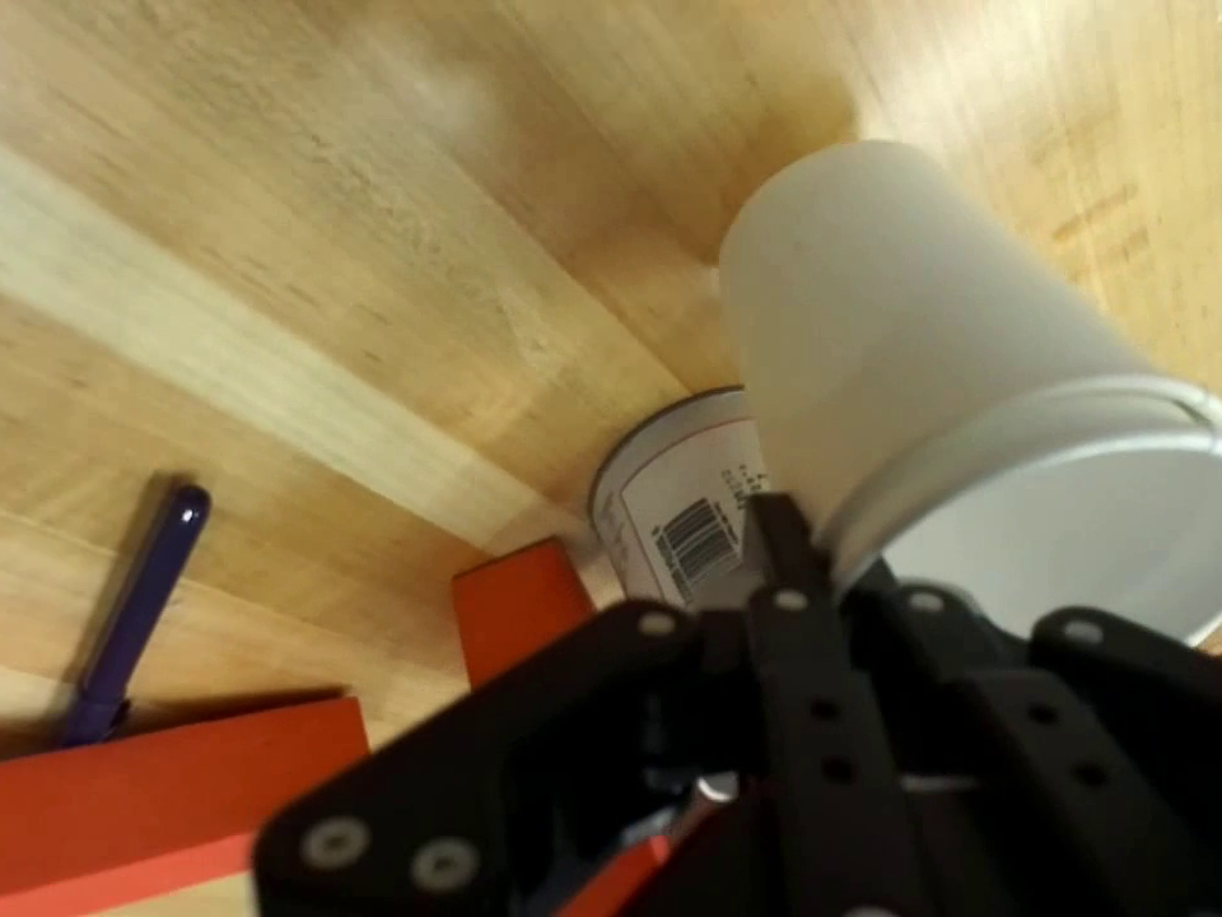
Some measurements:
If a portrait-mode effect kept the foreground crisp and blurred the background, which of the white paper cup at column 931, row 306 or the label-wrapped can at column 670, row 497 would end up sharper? The white paper cup.
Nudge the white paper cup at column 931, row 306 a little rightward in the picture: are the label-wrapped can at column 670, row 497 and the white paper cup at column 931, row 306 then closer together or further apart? Further apart.
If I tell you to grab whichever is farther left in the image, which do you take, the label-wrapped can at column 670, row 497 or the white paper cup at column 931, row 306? The label-wrapped can.
